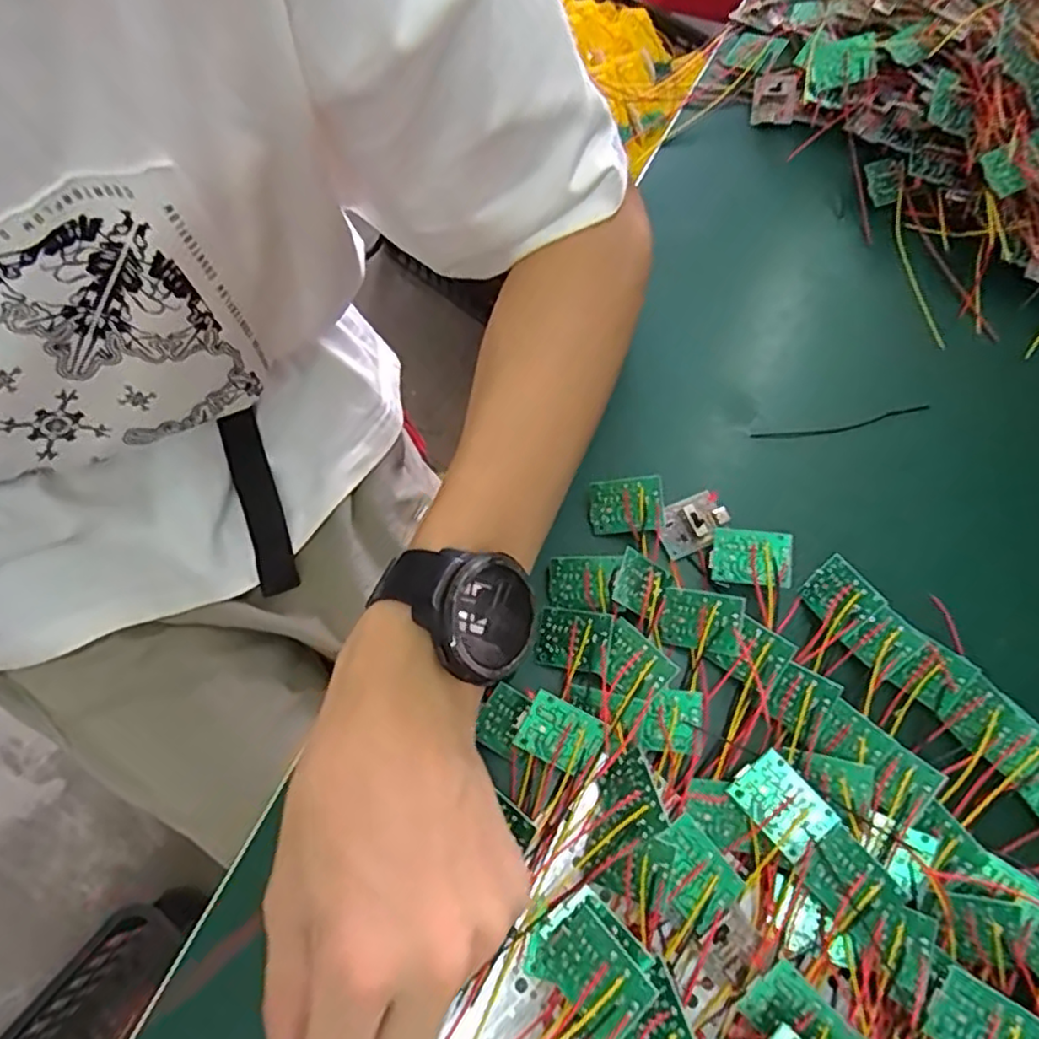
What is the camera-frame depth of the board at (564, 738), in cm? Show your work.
Edge pixels: (523, 715), (597, 755)
Real span parallel to the image plane ≈ 3.5 cm
Span in pixels = √((597 - 523)² + (755 - 715)²) = 84 px
Focal length ≈ 670 px
Depth = focal length × real span / span in pixels = 670 × 3.5 / 84 = 27.9 cm
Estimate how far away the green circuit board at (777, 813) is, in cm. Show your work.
Edge pixels: (747, 765), (817, 842)
Real span parallel to the image plane ≈ 4.2 cm
Span in pixels = √((817 - 747)² + (842 - 765)²) = 104 px
Depth = focal length × real span / span in pixels = 670 × 4.2 / 104 = 27.1 cm
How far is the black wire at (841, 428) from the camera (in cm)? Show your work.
Edge pixels: (753, 439), (928, 410)
Real span parallel to the image plane ≈ 9.5 cm
Span in pixels = √((928 - 753)² + (439 - 410)²) = 177 px
Depth = focal length × real span / span in pixels = 670 × 9.5 / 177 = 36.0 cm
